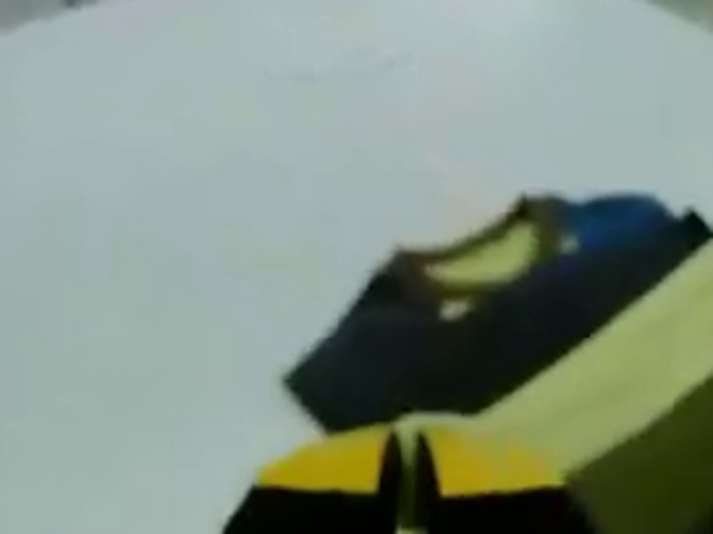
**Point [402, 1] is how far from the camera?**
It's roughly 32.6 in from the lens.

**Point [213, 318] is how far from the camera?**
It's roughly 14.3 in from the lens.

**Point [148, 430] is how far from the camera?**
It's roughly 11.8 in from the lens.

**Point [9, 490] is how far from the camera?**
It's roughly 10.3 in from the lens.

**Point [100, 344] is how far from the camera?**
It's roughly 13.6 in from the lens.

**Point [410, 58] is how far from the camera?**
It's roughly 25.9 in from the lens.

